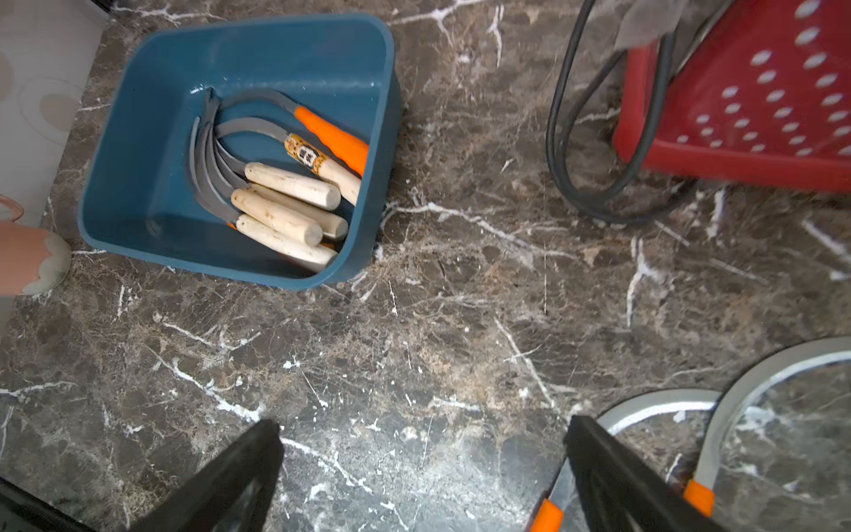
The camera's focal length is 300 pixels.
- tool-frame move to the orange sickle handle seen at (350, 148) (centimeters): 8.0 to the left, 5.0 up, 26.5 forward
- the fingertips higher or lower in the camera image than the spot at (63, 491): higher
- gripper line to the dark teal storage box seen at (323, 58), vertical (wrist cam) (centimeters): 13.1 up
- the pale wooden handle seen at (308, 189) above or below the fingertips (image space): above
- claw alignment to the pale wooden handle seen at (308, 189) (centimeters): 11.7 to the left, 1.8 up
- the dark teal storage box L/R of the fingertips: left
